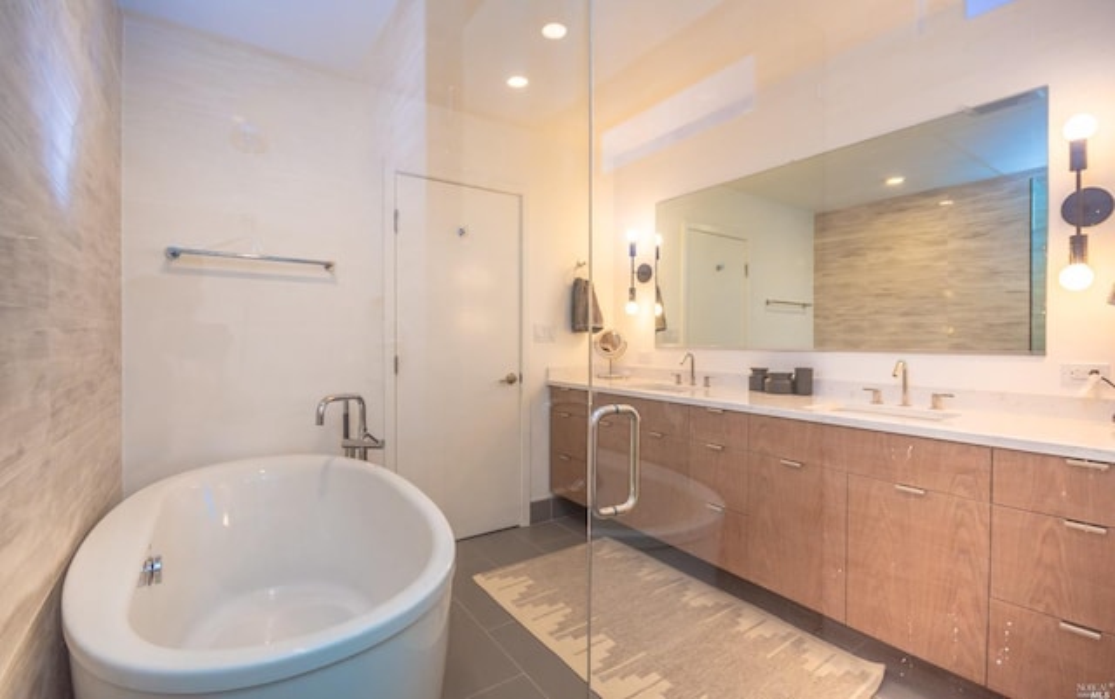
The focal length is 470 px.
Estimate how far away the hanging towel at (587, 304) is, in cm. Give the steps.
Edges: (583, 277), (582, 332)
Physical size ≈ 36.2 cm
Apparent size = sqrt((583 - 582)^2 + (332 - 277)^2) = 55 px
Distance from the camera = focal length * physical size / apparent size = 470 * 36.2 / 55 = 309.3 cm
